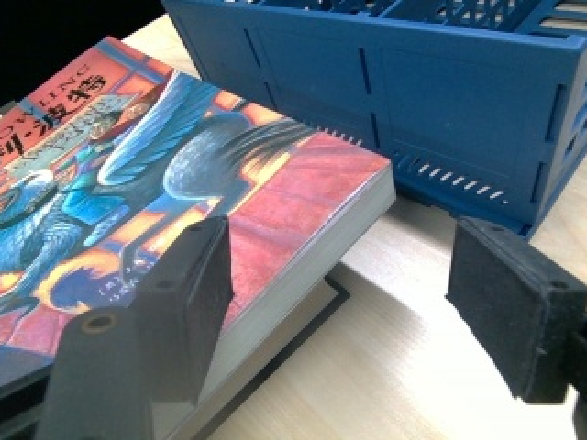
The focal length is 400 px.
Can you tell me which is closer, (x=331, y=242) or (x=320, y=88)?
(x=331, y=242)

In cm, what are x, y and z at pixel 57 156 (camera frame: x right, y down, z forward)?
(-12.6, -3.4, 21.6)

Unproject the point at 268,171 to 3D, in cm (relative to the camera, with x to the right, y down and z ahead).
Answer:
(-0.9, -1.9, 15.5)

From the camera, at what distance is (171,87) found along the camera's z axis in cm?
22.2

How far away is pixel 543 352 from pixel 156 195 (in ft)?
0.48

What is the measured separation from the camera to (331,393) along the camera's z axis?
0.17m

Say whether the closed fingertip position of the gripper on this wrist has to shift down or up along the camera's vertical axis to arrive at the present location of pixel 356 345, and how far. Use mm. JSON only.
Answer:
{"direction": "down", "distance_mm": 50}

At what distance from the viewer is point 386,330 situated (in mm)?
177

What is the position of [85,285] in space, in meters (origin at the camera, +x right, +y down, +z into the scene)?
(-0.077, 0.024, 0.150)

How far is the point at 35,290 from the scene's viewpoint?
0.16 metres

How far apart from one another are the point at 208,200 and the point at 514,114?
0.12 meters

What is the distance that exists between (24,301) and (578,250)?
0.23m

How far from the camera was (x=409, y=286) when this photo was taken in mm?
187

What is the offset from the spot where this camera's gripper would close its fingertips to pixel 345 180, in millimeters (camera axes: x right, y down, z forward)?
(6, -20, 26)

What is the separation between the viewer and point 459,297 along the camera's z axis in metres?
0.10

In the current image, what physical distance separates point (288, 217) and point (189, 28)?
7.95 inches

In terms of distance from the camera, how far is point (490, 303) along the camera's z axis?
8.3 cm

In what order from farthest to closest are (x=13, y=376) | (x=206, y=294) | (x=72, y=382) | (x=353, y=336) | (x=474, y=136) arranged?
(x=353, y=336) → (x=474, y=136) → (x=13, y=376) → (x=206, y=294) → (x=72, y=382)

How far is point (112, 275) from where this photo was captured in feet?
0.49

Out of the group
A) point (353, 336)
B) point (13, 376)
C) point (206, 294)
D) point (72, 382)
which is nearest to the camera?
point (72, 382)

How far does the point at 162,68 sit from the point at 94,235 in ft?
0.39

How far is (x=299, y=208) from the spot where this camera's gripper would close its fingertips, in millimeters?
30

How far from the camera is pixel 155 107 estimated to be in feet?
0.70

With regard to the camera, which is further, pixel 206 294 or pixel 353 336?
pixel 353 336

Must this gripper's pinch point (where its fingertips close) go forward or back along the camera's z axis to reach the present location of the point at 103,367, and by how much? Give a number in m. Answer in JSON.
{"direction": "back", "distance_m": 0.057}

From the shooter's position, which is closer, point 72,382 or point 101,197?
point 72,382

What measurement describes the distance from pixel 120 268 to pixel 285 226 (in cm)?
6.5
